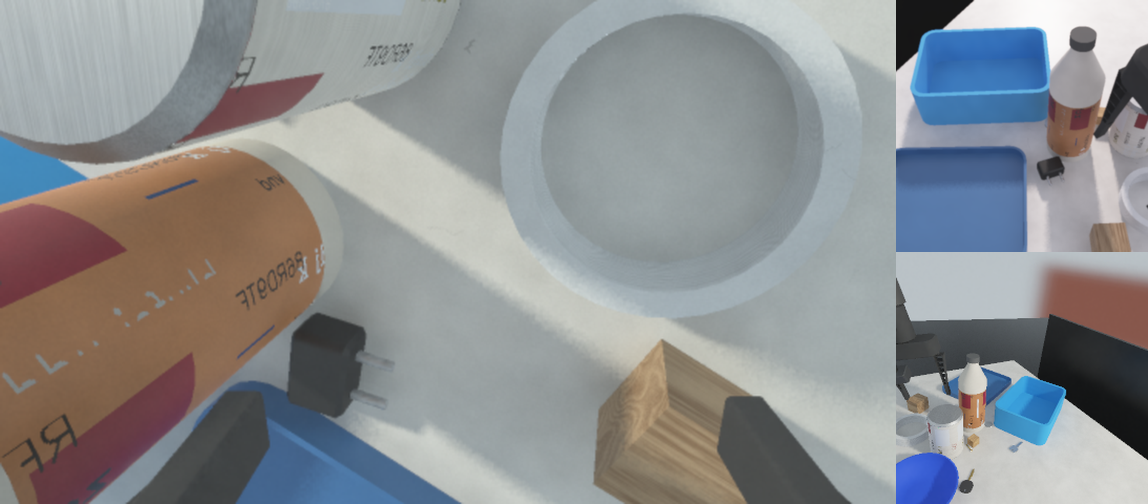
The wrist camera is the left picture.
the plug offset left or right of the jaws: 6.2 centimetres left
the cube offset left or right of the jaws: 5.3 centimetres right
the roll of tape offset left or right of the jaws: 8.0 centimetres right
end effector to the plug axial: 8.3 centimetres
fingertips to the cube along approach axis: 3.9 centimetres
